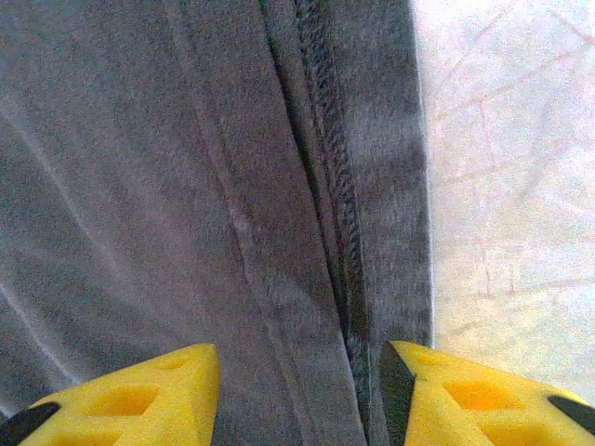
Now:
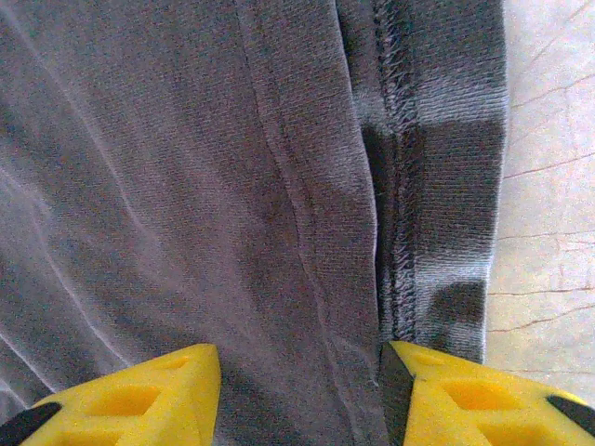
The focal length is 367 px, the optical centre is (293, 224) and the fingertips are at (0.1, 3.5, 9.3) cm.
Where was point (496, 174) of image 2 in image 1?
[424, 192]
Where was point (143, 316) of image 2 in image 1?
[94, 329]
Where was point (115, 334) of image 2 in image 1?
[65, 347]
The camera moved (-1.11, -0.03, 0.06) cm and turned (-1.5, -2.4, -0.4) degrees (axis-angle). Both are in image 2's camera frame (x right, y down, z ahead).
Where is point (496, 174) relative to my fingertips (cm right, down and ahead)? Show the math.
In image 1: (424, 192)
Lens distortion: small
With the camera's turn undone = (424, 192) rotated by (1.5, 2.4, 0.4) degrees = (442, 183)
Disparity in x = 442 - 496 = -54 px
Pixels from centre = 442 - 293 = 149 px
Depth = (focal length * move right - pixels from centre * move ahead) / disparity = (367 * (-1.11) - 149 * 0.06) / (-54) = (-407.37 - 8.94) / (-54) = -416.31 / (-54) = 7.7 cm
Right of the camera = (x - centre x) * depth / focal length = (496 - 293) * 7.7 / 367 = 4.3 cm
Down from the camera = (y - centre y) * depth / focal length = (174 - 224) * 7.7 / 367 = -1.0 cm
From the fingertips = (right, down, depth) - fingertips = (4.3, -1.0, 7.7) - (0.1, 3.5, 9.3) = (4.2, -4.5, -1.6) cm
Between the fingers? no
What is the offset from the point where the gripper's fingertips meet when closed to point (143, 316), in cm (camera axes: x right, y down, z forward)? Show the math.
In image 1: (94, 329)
Lens distortion: small
With the camera's turn undone = (94, 329) rotated by (1.5, 2.4, 0.4) degrees = (114, 315)
Disparity in x = 114 - 143 = -29 px
Pixels from centre = 114 - 293 = -179 px
Depth = (focal length * move right - pixels from centre * move ahead) / disparity = (367 * (-1.11) - (-179) * 0.06) / (-29) = (-407.37 - (-10.74)) / (-29) = -396.63 / (-29) = 13.7 cm
Right of the camera = (x - centre x) * depth / focal length = (143 - 293) * 13.7 / 367 = -5.6 cm
Down from the camera = (y - centre y) * depth / focal length = (316 - 224) * 13.7 / 367 = 3.4 cm
From the fingertips = (right, down, depth) - fingertips = (-5.6, 3.4, 13.7) - (0.1, 3.5, 9.3) = (-5.7, -0.1, 4.4) cm
Between the fingers? no
